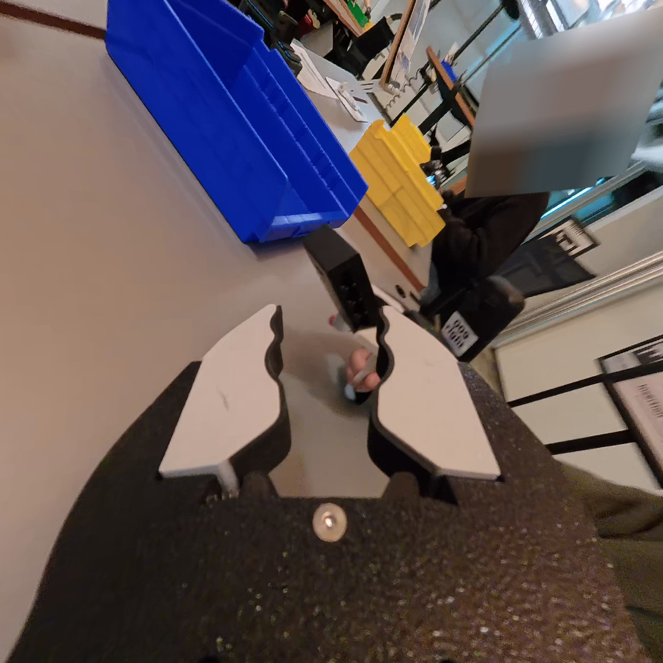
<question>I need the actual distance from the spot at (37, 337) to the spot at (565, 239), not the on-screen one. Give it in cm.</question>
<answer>About 215.7 centimetres apart.</answer>
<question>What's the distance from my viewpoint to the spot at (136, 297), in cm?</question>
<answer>It's roughly 22.1 centimetres from the lens.</answer>
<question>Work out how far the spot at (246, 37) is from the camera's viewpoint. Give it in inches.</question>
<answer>Estimated at 15.8 inches.</answer>
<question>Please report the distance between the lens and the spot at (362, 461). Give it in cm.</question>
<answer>Around 30.4 centimetres.</answer>
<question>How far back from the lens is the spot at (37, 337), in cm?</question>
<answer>Somewhere near 17.0 centimetres.</answer>
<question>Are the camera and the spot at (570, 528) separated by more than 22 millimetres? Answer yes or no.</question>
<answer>Yes.</answer>
